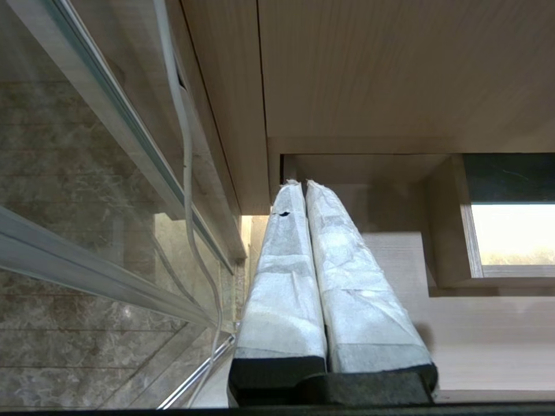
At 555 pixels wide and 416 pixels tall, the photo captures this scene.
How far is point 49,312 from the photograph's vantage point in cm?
84.9

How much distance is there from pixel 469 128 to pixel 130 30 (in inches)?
15.91

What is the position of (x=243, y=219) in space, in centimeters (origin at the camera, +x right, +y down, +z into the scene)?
(-7.1, 2.3, 75.2)

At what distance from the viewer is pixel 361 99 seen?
1.342ft

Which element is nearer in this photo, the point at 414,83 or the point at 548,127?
the point at 414,83

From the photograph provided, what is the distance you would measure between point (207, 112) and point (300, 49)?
0.409ft

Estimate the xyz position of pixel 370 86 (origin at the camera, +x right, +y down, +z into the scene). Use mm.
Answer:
(94, -125, 388)

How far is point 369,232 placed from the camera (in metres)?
0.674

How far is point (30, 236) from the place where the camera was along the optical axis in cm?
17.1

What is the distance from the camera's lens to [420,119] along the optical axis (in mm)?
448

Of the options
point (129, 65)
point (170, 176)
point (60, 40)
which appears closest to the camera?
point (60, 40)

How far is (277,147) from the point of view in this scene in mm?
529

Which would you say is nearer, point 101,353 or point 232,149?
point 232,149

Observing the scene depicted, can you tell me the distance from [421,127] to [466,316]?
0.354 m

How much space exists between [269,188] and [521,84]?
377 millimetres

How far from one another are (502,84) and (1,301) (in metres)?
1.053

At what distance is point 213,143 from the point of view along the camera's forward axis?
0.440 m

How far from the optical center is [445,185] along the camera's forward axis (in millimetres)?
611

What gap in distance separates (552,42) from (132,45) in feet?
1.144

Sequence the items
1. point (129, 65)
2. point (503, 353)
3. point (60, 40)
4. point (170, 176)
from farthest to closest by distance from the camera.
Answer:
point (503, 353) → point (170, 176) → point (129, 65) → point (60, 40)

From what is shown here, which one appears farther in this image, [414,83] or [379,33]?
[414,83]

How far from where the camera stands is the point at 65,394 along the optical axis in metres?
0.787

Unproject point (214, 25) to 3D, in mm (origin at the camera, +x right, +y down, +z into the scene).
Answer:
(-53, -153, 315)
